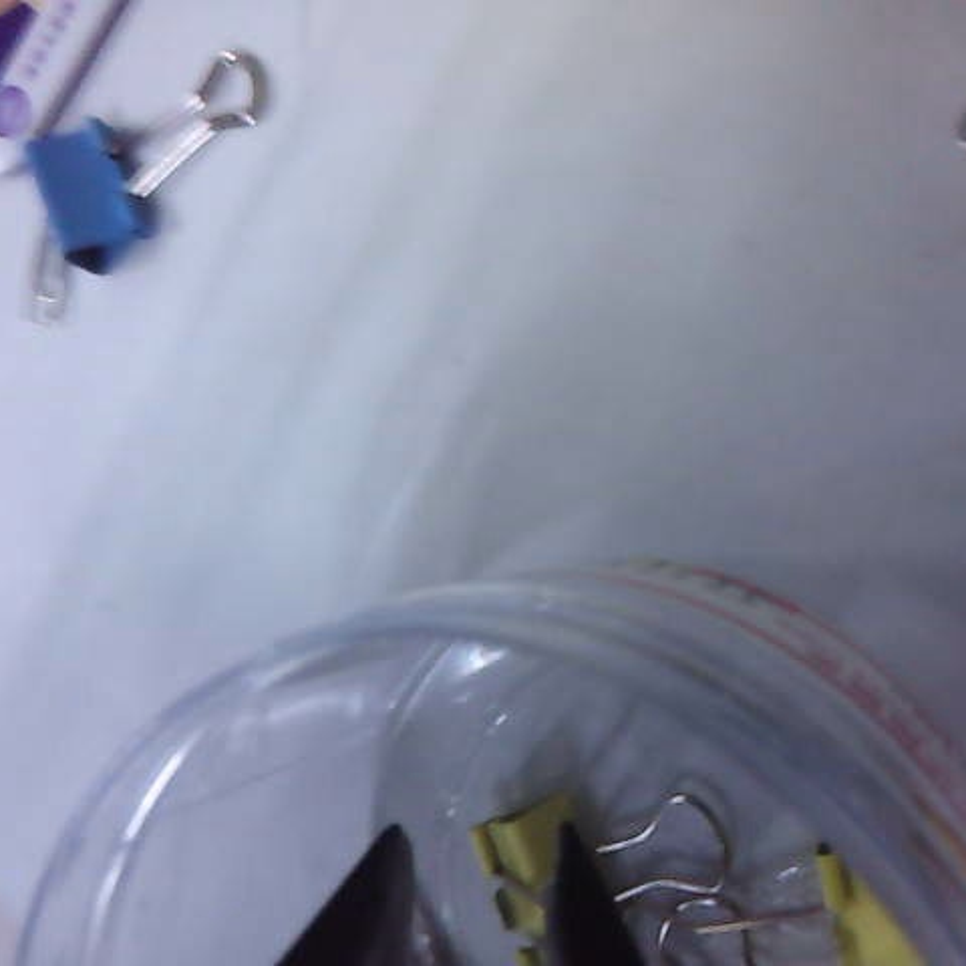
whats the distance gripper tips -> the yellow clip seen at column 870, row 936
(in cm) 6.0 cm.
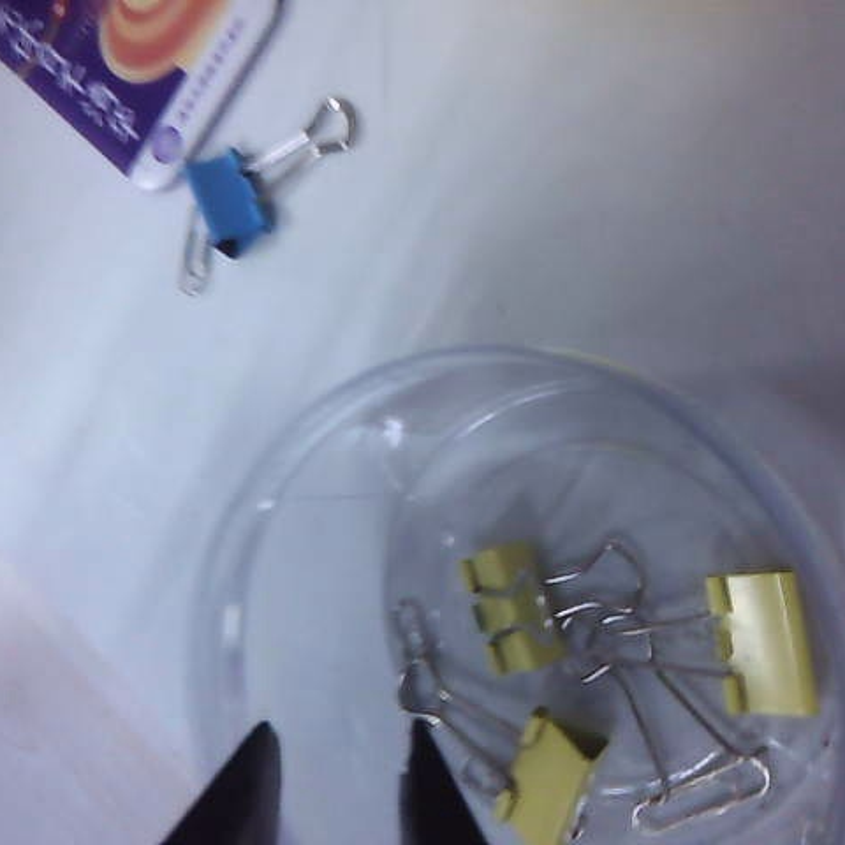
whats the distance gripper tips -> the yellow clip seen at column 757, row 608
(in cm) 9.0 cm.
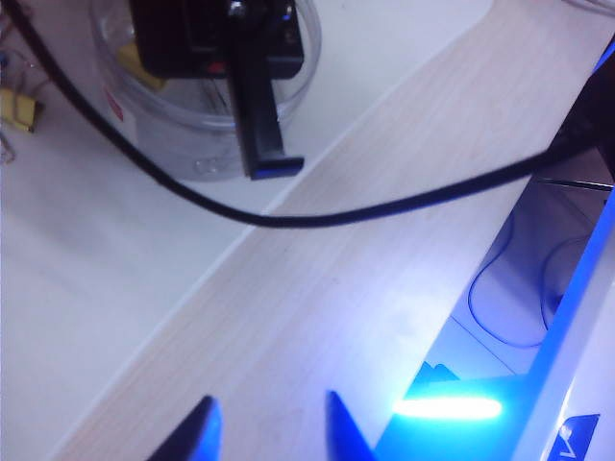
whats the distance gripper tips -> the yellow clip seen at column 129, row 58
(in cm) 12.6 cm.
